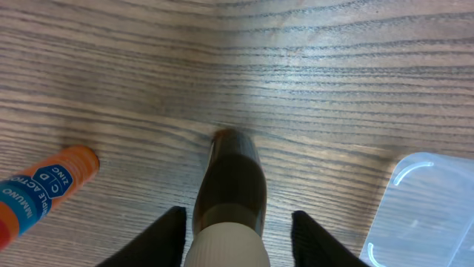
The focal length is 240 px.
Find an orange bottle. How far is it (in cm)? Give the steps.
Location: (35, 189)
Edges: (23, 170), (52, 208)
Size in pixels = √((52 − 23)² + (208 − 170)²) = 48 px
Real size ≈ 2.6 cm
Depth = focal length × real size / size in pixels = 240 × 2.6 / 48 = 13.0 cm
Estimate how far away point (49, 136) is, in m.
0.171
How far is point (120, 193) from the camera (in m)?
0.183
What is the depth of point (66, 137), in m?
0.171
